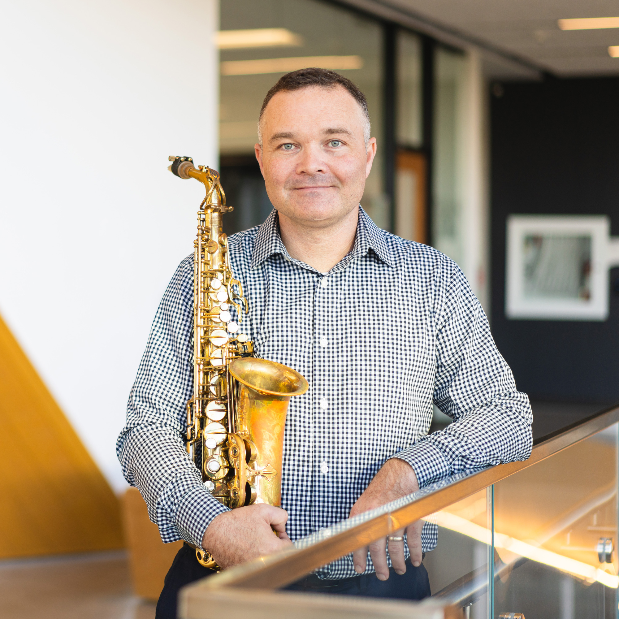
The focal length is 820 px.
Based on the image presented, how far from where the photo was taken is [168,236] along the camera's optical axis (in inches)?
167

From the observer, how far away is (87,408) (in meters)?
3.92

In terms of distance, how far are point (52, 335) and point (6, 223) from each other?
1.79ft

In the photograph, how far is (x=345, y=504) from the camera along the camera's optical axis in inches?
64.4

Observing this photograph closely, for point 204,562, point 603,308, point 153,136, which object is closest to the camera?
point 204,562

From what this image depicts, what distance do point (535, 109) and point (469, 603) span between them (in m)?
7.55

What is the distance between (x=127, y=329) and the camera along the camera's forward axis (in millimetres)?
4047

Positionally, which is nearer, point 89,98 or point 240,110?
point 89,98

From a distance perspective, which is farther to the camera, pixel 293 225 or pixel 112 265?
pixel 112 265

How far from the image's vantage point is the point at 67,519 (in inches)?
158

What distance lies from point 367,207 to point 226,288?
452 centimetres

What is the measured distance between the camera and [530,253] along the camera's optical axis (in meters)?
8.17

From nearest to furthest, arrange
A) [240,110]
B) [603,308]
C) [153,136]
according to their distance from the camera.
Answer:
1. [153,136]
2. [240,110]
3. [603,308]

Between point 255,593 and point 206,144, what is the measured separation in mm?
3881

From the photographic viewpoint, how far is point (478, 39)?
672 centimetres

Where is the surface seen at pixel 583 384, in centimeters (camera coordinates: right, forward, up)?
(268, 804, -74)

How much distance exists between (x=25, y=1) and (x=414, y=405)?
9.29 ft

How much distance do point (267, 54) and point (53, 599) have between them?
136 inches

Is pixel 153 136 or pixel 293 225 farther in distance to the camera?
pixel 153 136

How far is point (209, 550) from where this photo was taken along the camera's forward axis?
4.62 feet

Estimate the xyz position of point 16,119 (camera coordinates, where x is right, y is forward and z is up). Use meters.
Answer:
(-1.28, 3.58, 0.83)

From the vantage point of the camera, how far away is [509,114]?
821 centimetres

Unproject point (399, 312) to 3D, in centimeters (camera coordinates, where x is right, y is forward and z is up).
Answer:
(19, 170, -1)
